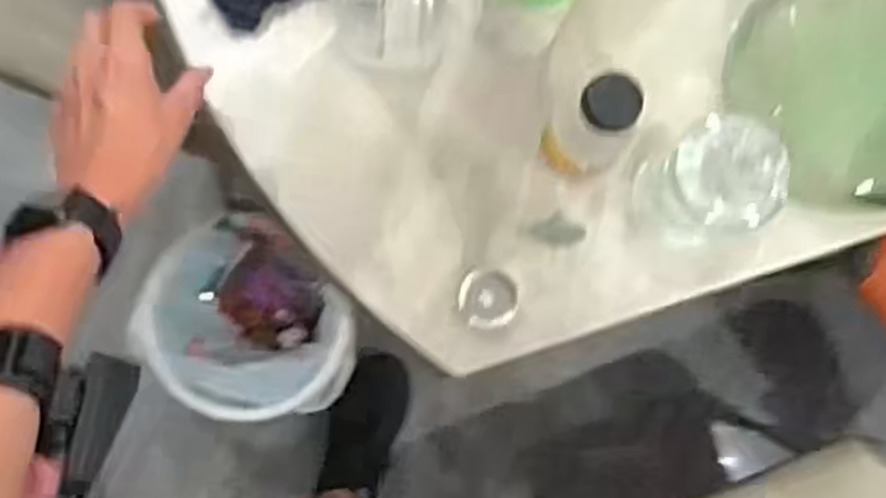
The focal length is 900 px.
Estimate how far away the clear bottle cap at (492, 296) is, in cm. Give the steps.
Edge pixels: (488, 268), (488, 332)
True size: about 5.0 cm
Size in pixels = 332 - 268 = 64 px
Distance from the camera = focal length * true size / size in pixels = 900 * 5.0 / 64 = 70.3 cm
